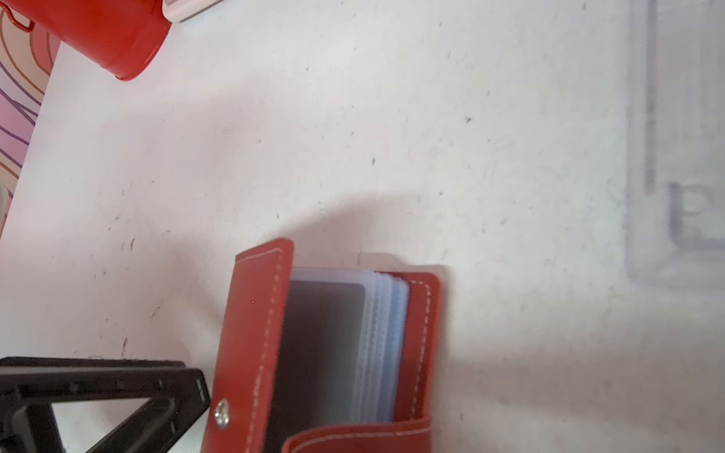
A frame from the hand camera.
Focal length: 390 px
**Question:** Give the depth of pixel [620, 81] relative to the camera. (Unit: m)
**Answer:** 0.134

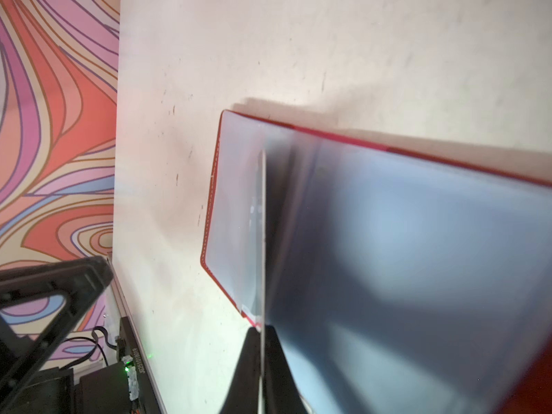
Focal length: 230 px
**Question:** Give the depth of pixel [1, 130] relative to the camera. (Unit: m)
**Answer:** 0.366

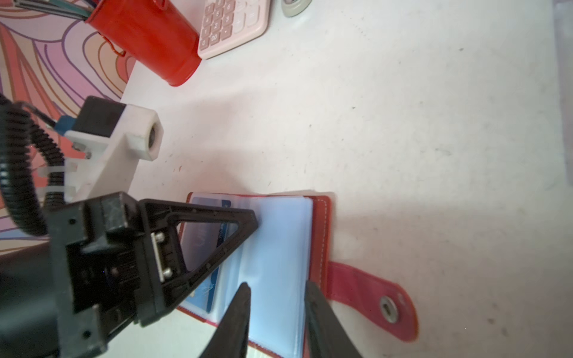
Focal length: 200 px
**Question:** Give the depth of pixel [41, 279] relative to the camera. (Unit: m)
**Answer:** 0.098

